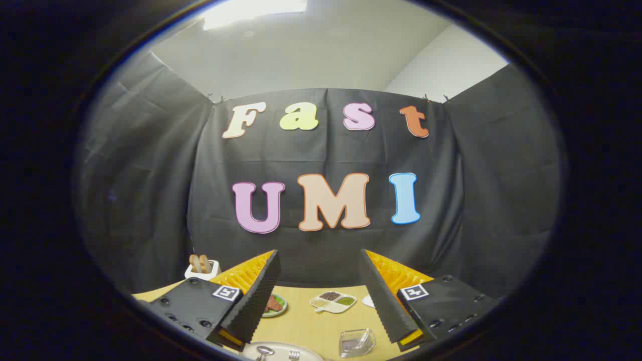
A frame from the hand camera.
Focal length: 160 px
Judging by depth only, is the spot at 313,65 nearer to the viewer than the spot at 448,122? Answer: No.
Along the viewing direction, how far away is the spot at 370,82? Answer: 190.6 cm.
Which is more close to camera, the spot at 265,136 or the spot at 320,292? Answer: The spot at 320,292.
